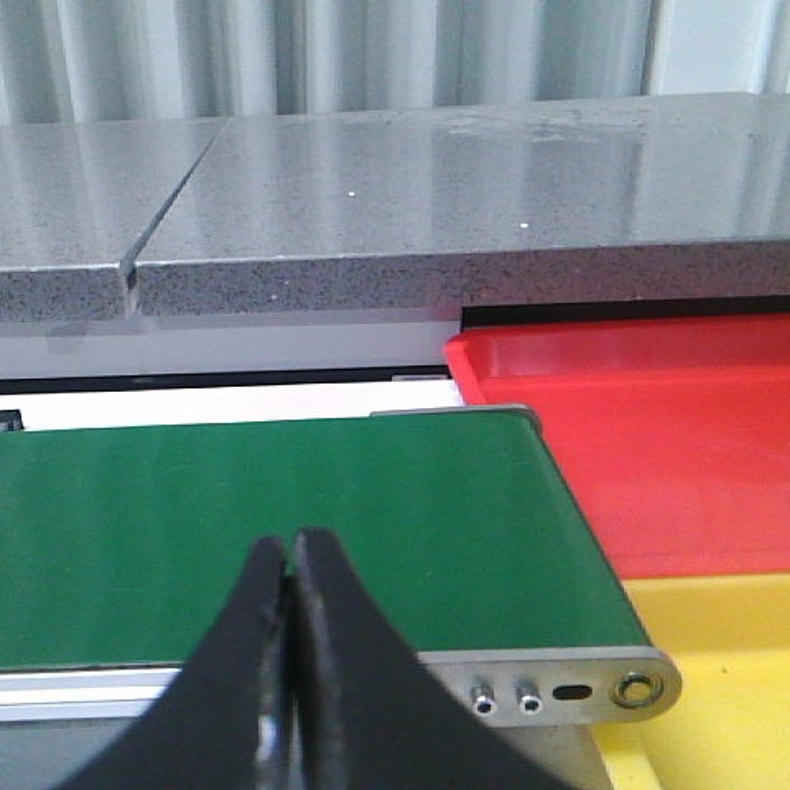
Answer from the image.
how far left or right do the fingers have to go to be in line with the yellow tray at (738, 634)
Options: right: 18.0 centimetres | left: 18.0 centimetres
right: 18.0 centimetres
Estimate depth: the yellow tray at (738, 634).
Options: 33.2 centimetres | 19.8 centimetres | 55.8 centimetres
33.2 centimetres
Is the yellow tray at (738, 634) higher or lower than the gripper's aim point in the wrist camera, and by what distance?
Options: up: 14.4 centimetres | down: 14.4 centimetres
down: 14.4 centimetres
